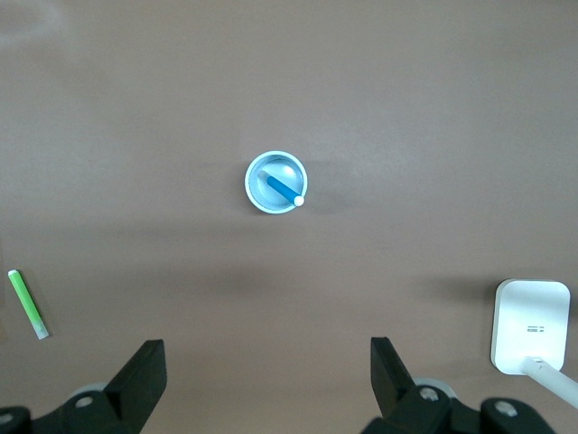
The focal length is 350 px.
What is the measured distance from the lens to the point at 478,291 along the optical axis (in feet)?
2.001

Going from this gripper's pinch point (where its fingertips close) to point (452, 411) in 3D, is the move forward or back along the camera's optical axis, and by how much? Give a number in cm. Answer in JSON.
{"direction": "back", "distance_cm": 6.5}

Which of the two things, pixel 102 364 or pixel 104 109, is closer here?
pixel 104 109

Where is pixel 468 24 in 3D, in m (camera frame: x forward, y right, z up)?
(0.570, 0.291, 0.318)

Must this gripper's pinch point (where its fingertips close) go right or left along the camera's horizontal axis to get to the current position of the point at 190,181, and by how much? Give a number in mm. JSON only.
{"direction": "left", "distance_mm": 163}

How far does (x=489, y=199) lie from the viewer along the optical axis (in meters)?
0.595

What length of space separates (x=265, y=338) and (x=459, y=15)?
2.091 ft

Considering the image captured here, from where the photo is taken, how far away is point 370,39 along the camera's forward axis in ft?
1.883

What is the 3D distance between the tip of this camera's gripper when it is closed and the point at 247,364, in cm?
51.1

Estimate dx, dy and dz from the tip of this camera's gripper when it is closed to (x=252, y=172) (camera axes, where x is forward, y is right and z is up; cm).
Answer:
(36.9, -4.8, 13.0)

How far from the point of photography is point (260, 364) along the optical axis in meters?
0.628

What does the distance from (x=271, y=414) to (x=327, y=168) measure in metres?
0.456

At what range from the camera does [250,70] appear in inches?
22.88

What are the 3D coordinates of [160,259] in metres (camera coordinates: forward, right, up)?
(0.613, -0.230, -0.073)

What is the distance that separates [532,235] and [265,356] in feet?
1.686

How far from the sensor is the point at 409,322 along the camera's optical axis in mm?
617

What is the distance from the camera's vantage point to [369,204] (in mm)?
599

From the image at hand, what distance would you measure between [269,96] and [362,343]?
18.05 inches

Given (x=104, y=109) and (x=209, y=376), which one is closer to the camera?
(x=104, y=109)

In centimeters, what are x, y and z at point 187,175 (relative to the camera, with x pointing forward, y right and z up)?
(59.9, -17.8, 7.3)

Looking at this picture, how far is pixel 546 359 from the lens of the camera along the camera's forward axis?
0.602 metres

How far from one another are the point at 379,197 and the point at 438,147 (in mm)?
129

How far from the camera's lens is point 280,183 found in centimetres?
53.5

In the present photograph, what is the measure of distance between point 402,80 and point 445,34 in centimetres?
10.1
